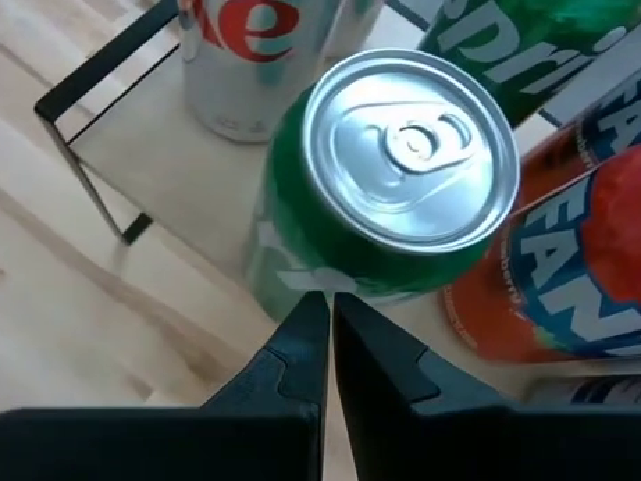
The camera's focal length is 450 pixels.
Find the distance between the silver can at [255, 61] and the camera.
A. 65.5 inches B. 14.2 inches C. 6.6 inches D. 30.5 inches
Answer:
C
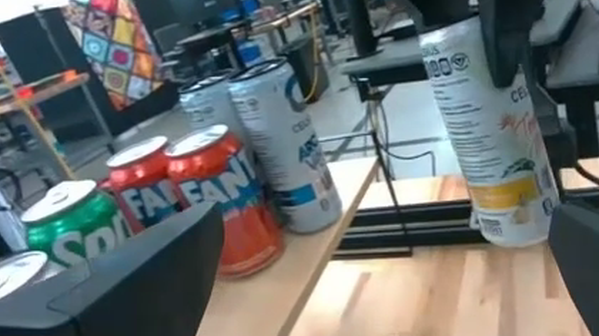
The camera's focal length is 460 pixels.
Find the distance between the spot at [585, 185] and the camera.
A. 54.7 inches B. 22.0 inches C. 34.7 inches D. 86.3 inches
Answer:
B
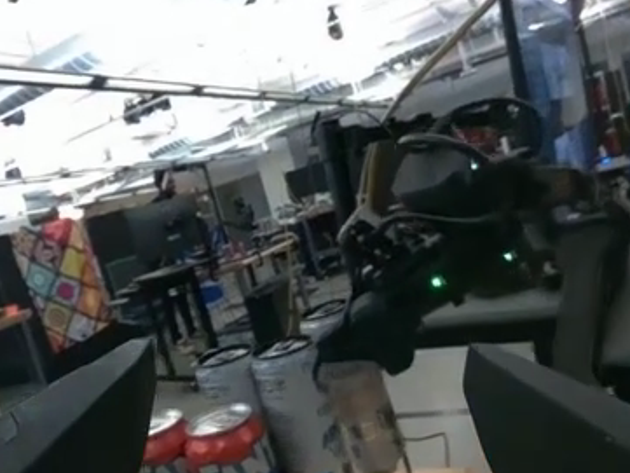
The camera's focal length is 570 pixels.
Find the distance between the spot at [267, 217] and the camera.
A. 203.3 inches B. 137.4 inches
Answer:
A
